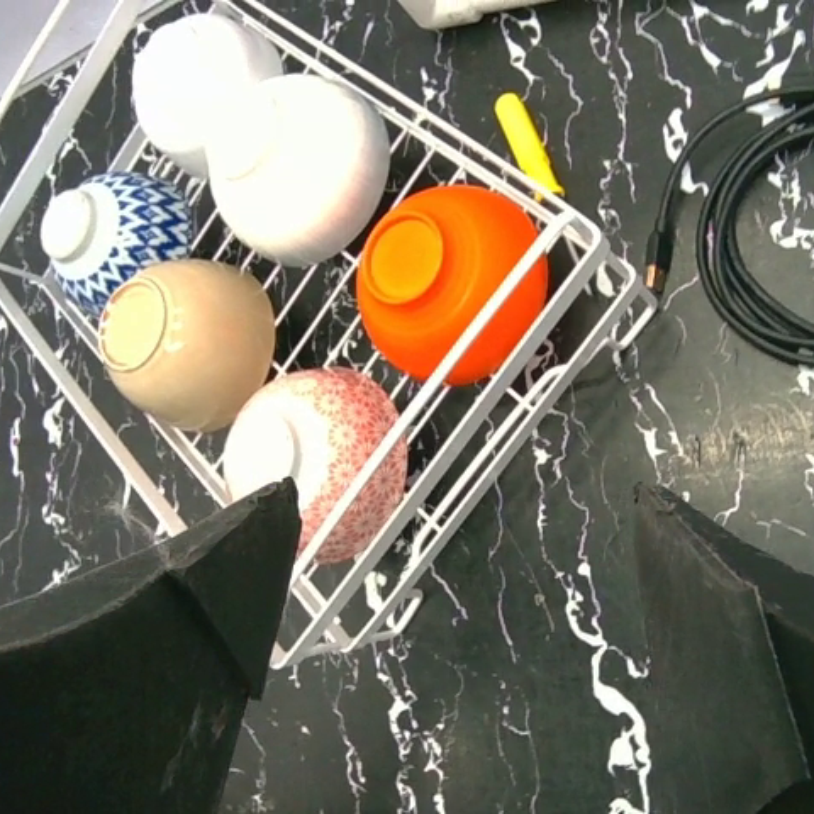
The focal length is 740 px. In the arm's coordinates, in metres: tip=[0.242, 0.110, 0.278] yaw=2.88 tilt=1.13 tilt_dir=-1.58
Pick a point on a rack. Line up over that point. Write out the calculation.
Rack: at (468, 423)
Spot straight below the gripper: (715, 532)
Error right in the image ≈ -0.085 m
Error up in the image ≈ 0.049 m
Image right, in the arm's axes = (cos(yaw), sin(yaw)) = (cos(2.88), sin(2.88)) = (-0.966, 0.259)
Image up, in the arm's axes = (-sin(yaw), cos(yaw)) = (-0.259, -0.966)
Move = error right × image right + error up × image up = -0.085 × (-0.966, 0.259) + 0.049 × (-0.259, -0.966) = (0.069, -0.069) m
Target = tip + move = (0.242, 0.110) + (0.069, -0.069) = (0.311, 0.041) m
Length of the move = √(0.069² + (-0.069)²) = 0.098 m
Lined up to begin with (within 0.02 m)? 0.098 ≥ 0.02, so no
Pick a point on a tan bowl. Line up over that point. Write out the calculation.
Tan bowl: at (183, 329)
Spot straight below the gripper: (715, 532)
Error right in the image ≈ -0.278 m
Error up in the image ≈ 0.122 m
Image right, in the arm's axes = (cos(yaw), sin(yaw)) = (cos(2.88), sin(2.88)) = (-0.966, 0.259)
Image up, in the arm's axes = (-sin(yaw), cos(yaw)) = (-0.259, -0.966)
Move = error right × image right + error up × image up = -0.278 × (-0.966, 0.259) + 0.122 × (-0.259, -0.966) = (0.237, -0.190) m
Target = tip + move = (0.242, 0.110) + (0.237, -0.190) = (0.479, -0.080) m
Length of the move = √(0.237² + (-0.190)²) = 0.304 m
Lined up to begin with (within 0.02 m)? 0.304 ≥ 0.02, so no
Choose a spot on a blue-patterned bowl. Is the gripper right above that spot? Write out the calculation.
Blue-patterned bowl: at (114, 221)
Spot straight below the gripper: (715, 532)
Error right in the image ≈ -0.360 m
Error up in the image ≈ 0.211 m
Image right, in the arm's axes = (cos(yaw), sin(yaw)) = (cos(2.88), sin(2.88)) = (-0.966, 0.259)
Image up, in the arm's axes = (-sin(yaw), cos(yaw)) = (-0.259, -0.966)
Move = error right × image right + error up × image up = -0.360 × (-0.966, 0.259) + 0.211 × (-0.259, -0.966) = (0.293, -0.297) m
Target = tip + move = (0.242, 0.110) + (0.293, -0.297) = (0.535, -0.187) m
Length of the move = √(0.293² + (-0.297)²) = 0.417 m
Lined up (within 0.02 m)? 0.417 ≥ 0.02, so no
